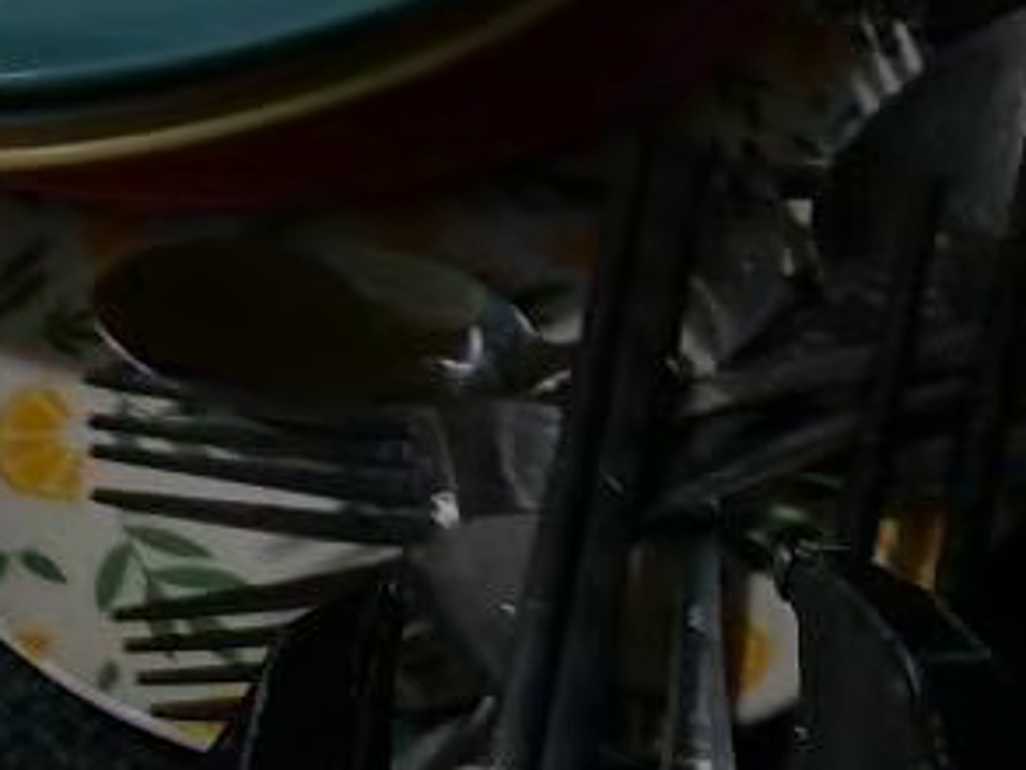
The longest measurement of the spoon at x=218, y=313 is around 6.8cm.
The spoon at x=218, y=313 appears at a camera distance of 21.7cm.
